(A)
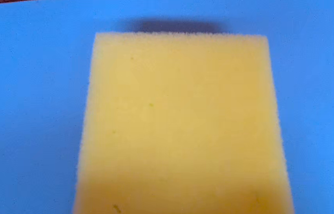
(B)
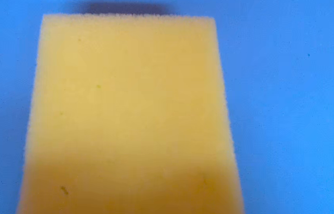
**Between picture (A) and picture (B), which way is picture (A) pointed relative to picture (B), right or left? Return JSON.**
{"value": "left"}

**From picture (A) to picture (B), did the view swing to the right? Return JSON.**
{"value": "yes"}

